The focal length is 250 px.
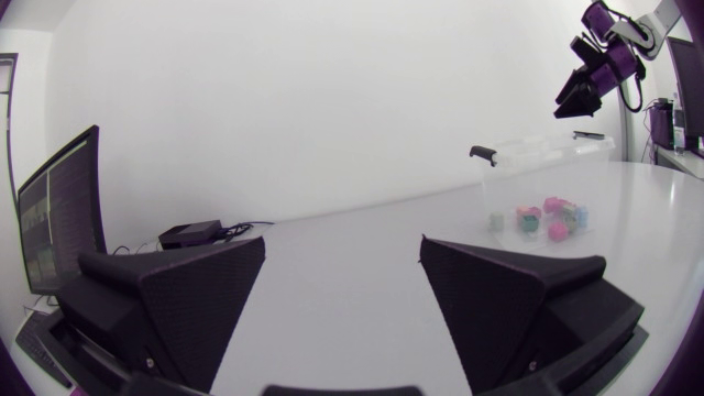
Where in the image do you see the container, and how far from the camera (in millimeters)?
(539, 153), 279 millimeters

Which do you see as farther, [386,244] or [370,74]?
[370,74]

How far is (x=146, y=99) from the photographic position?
0.761 metres

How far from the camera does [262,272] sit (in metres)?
0.497

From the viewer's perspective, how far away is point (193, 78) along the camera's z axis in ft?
2.433

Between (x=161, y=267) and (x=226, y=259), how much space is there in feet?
0.094

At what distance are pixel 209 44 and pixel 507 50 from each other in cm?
107.8

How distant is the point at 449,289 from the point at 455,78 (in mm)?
797

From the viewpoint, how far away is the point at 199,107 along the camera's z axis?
762mm

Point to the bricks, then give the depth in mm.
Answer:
(547, 213), 307 mm

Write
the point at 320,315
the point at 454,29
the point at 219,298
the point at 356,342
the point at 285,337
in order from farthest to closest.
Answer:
the point at 454,29 > the point at 320,315 > the point at 285,337 > the point at 356,342 > the point at 219,298

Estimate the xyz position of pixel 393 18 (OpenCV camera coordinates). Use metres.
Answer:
(0.167, -0.522, 0.675)

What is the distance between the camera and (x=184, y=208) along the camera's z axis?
33.07 inches

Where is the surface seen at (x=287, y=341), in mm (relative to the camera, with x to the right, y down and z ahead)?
(-74, 222, 284)

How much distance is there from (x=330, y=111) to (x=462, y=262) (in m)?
0.720

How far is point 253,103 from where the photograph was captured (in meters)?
0.754

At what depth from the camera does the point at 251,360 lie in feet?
0.819

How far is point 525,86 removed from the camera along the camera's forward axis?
68.7cm

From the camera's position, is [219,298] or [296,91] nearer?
[219,298]
